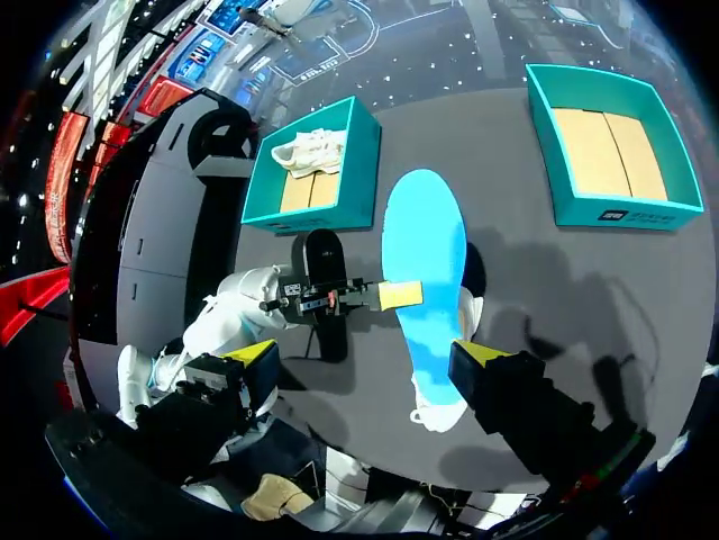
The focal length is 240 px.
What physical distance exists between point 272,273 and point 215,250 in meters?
2.48

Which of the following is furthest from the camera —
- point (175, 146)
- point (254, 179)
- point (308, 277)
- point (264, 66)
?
point (264, 66)

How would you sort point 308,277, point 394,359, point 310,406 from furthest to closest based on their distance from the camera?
1. point 310,406
2. point 394,359
3. point 308,277

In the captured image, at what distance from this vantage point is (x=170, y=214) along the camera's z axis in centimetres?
176.5

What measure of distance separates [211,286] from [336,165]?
7.750 feet

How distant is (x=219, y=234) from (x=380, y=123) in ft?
7.84

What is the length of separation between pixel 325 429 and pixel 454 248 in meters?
0.61

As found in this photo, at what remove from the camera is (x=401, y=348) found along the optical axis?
474 mm

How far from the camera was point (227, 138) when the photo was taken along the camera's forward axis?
2221 millimetres

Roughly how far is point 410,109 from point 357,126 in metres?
0.19

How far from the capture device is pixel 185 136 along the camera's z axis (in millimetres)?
1760

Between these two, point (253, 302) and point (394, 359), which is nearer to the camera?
point (253, 302)

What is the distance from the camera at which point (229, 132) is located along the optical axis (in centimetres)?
222.5

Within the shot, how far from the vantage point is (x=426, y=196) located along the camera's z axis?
0.740 ft

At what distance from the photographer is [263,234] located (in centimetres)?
79.4

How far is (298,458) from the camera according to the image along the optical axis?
143.4cm

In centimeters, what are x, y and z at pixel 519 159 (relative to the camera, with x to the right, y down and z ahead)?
(32.6, -21.0, 39.1)

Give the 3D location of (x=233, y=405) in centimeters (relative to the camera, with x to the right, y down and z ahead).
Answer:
(-4.5, 5.0, 6.1)

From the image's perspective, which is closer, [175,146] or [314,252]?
[314,252]

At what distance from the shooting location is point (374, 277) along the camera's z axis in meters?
0.54

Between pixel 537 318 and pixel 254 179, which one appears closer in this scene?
pixel 537 318

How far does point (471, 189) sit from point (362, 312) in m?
0.36

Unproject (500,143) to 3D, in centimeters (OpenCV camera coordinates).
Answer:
(29.8, -25.4, 41.6)
